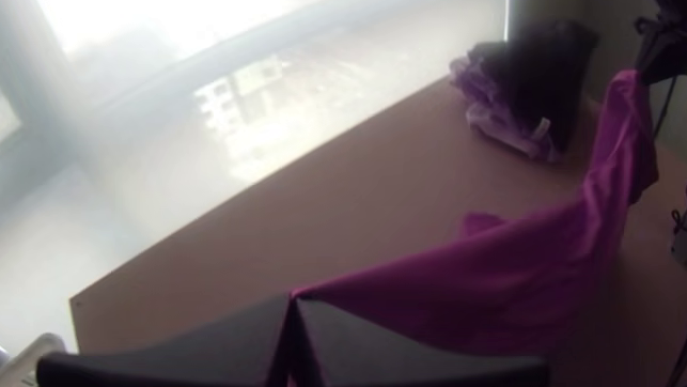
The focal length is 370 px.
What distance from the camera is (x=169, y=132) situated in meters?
0.665

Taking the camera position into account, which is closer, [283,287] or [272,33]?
[283,287]

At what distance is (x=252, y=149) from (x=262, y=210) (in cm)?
22.0

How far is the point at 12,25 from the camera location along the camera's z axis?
1.213ft

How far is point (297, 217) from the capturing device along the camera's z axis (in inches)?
24.31

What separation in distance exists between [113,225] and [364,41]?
28.20 inches

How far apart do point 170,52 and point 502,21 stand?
1097 mm

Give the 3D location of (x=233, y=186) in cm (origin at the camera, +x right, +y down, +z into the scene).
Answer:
(-25.3, -1.7, 82.6)

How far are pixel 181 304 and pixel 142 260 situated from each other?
13.9 centimetres

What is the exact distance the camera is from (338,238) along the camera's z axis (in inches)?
22.70

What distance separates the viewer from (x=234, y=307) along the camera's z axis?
50.9 centimetres

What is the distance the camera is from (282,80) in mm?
764

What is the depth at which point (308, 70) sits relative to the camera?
0.788 metres

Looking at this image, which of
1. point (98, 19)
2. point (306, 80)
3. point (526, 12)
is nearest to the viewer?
point (98, 19)

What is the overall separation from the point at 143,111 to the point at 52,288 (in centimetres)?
48.2

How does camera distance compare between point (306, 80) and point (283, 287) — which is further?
point (306, 80)

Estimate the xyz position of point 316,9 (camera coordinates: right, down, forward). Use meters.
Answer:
(-0.046, -0.394, 0.719)

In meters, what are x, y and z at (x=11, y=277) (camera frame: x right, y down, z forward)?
(-0.732, 0.185, 0.556)

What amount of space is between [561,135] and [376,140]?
36.5 centimetres

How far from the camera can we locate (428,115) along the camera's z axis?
0.771 metres

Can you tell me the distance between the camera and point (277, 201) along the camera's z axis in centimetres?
64.9

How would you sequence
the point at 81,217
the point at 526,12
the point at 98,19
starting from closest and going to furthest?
the point at 98,19 → the point at 81,217 → the point at 526,12

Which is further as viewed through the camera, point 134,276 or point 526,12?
point 526,12
